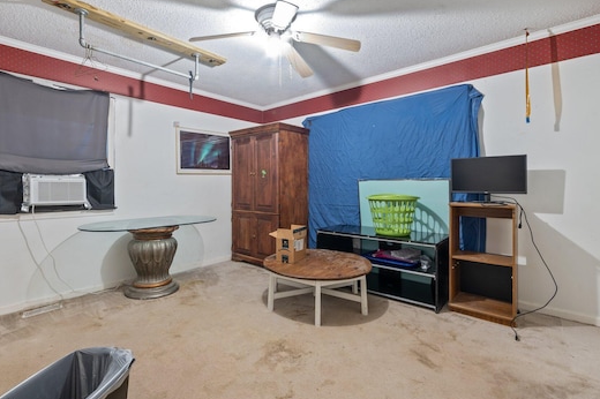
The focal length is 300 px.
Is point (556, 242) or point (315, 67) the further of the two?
point (315, 67)

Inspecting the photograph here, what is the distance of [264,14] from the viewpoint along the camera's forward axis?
7.16 ft

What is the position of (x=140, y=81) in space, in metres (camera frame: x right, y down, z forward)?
(-1.99, -1.47, 3.51)

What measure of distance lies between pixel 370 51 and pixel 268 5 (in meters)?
1.35

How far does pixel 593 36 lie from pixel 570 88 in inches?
16.7

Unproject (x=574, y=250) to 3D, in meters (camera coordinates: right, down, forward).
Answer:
(2.33, 0.42, 2.82)

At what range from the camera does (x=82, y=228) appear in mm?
2597

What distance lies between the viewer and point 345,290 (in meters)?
3.44

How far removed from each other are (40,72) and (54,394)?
9.82 feet

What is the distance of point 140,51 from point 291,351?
3.13m

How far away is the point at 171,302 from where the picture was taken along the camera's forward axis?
299 centimetres

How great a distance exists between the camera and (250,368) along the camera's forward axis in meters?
2.00

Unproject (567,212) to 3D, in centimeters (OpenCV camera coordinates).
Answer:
(229, 10, 282)

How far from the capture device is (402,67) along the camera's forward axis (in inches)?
141

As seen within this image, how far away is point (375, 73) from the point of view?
3724 mm

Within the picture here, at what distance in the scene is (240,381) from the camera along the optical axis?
1881 millimetres

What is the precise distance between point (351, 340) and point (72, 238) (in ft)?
9.62

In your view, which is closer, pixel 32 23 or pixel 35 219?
pixel 32 23

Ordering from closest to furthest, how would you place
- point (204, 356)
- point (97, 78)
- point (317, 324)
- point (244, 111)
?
point (204, 356) → point (317, 324) → point (97, 78) → point (244, 111)

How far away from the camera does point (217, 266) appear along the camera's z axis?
14.0 feet

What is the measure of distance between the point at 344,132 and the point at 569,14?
7.57ft

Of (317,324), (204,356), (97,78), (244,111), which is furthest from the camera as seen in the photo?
(244,111)

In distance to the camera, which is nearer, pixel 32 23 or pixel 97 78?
pixel 32 23
